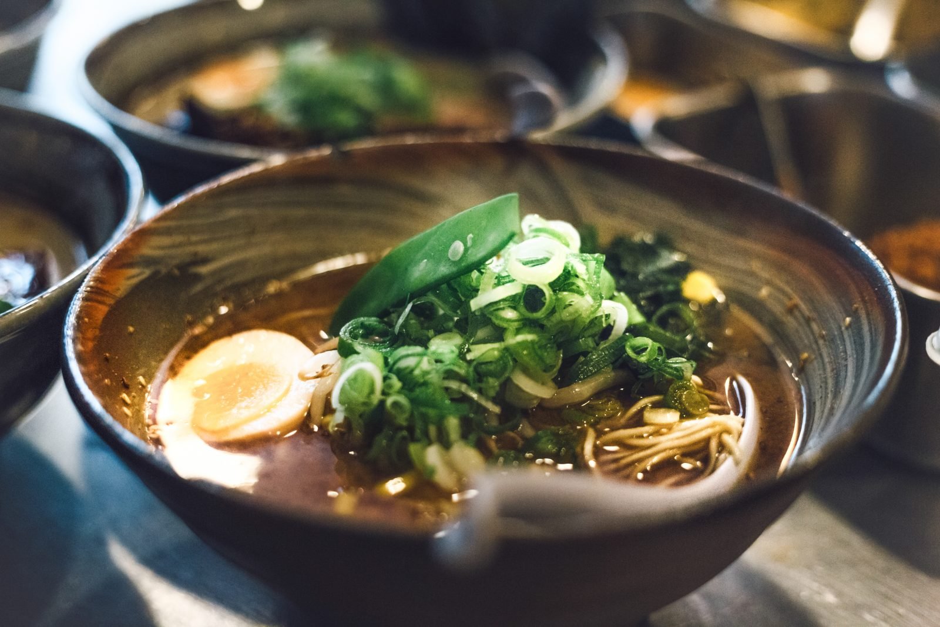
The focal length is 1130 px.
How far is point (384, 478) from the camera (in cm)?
27.3
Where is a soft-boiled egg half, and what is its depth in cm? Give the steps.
Pixel: (232, 402)
Edges: (170, 462), (302, 342)
Span in pixels = sqrt((302 - 170)**2 + (462 - 342)**2) = 178 px
Real span ~ 4.7 cm
Depth = focal length * real span / span in pixels = 1130 * 4.7 / 178 = 29.8 cm
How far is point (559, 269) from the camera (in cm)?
28.8
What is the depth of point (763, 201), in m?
0.318
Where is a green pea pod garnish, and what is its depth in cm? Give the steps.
Pixel: (433, 258)
Edges: (330, 324), (518, 207)
Span in pixels = sqrt((518 - 330)**2 + (324 - 207)**2) = 221 px
Real span ~ 5.8 cm
Depth = focal length * real span / span in pixels = 1130 * 5.8 / 221 = 29.7 cm
